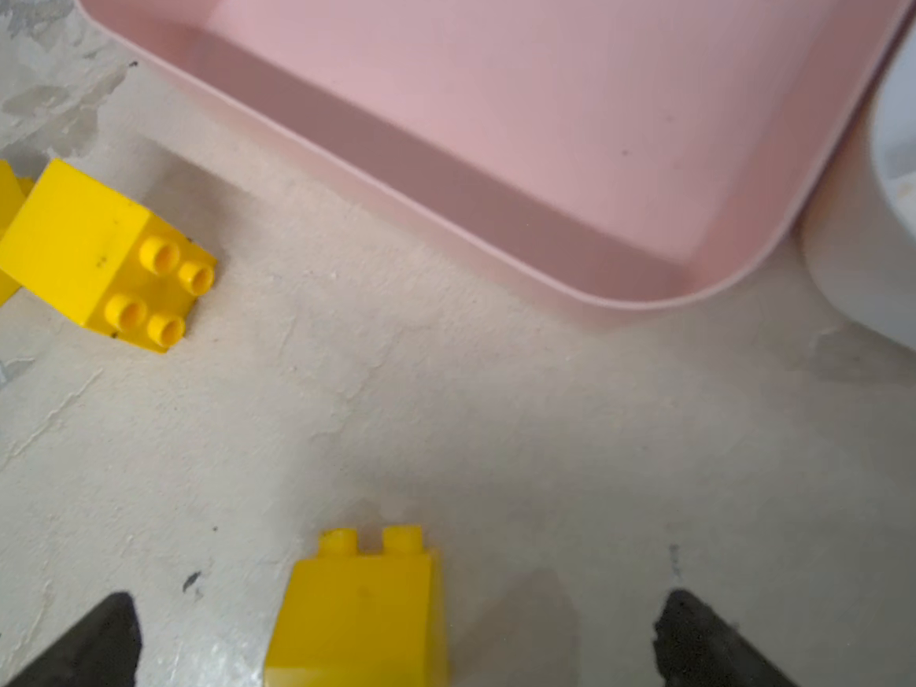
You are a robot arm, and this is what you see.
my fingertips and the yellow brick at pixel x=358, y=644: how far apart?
1.1 centimeters
